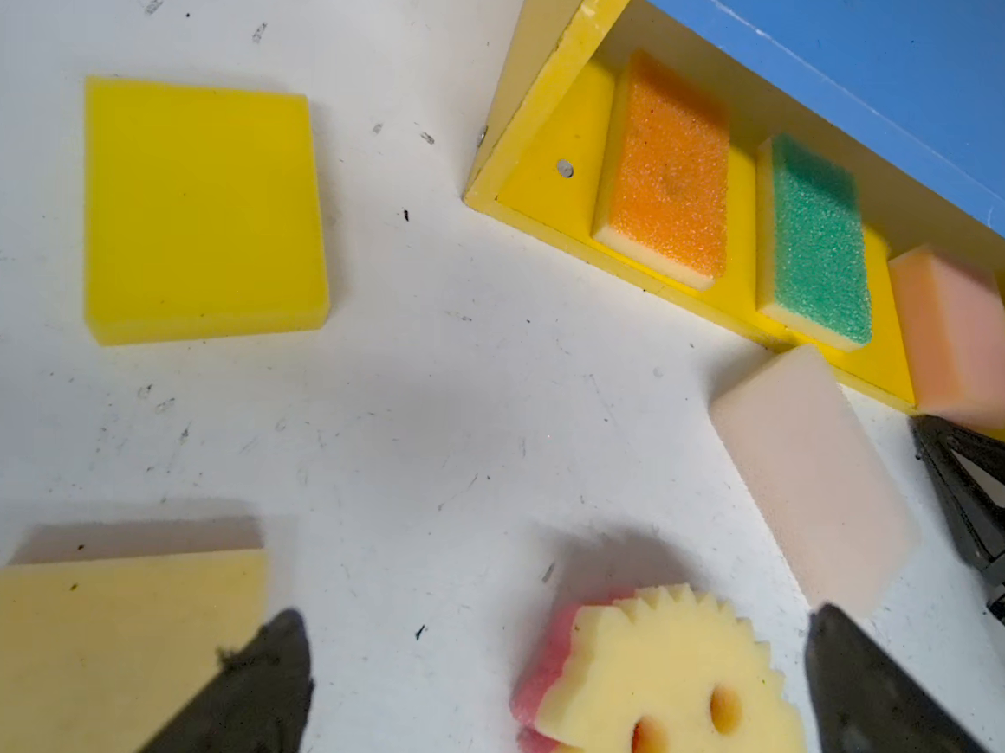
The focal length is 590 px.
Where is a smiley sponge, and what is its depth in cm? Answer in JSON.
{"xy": [664, 720], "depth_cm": 20.1}
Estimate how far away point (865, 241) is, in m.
0.403
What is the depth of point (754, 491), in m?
0.299
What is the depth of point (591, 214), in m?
0.299
